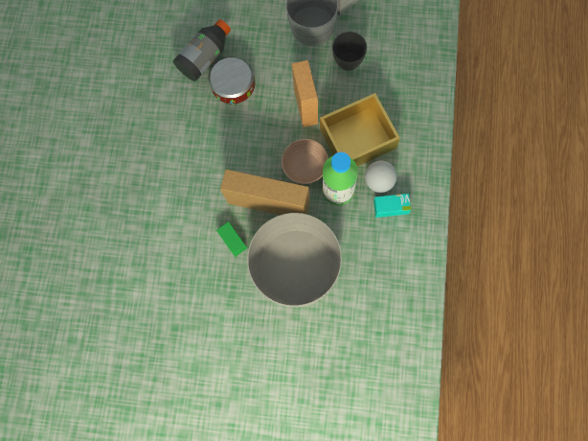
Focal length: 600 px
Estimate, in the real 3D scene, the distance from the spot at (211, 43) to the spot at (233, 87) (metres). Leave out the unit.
0.09
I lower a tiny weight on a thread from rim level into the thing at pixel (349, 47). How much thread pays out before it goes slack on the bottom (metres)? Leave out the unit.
0.05
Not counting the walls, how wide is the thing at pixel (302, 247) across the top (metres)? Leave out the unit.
0.15
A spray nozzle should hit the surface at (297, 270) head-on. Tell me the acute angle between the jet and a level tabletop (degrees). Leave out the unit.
90
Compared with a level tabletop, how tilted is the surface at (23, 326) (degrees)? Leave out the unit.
0
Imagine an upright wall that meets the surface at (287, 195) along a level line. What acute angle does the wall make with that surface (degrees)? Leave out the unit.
90
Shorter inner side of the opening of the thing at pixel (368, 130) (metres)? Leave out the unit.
0.09
